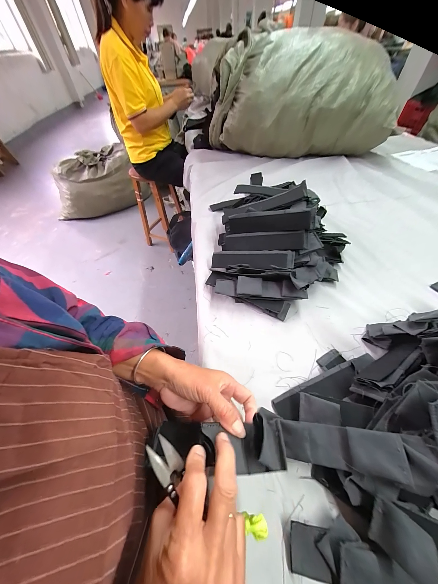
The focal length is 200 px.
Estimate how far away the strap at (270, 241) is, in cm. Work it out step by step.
Edges: (223, 241), (308, 241)
Physical size ≈ 20.9 cm
Apparent size = 308 − 223 = 85 px
Distance from the camera = focal length × physical size / apparent size = 200 × 20.9 / 85 = 49.2 cm
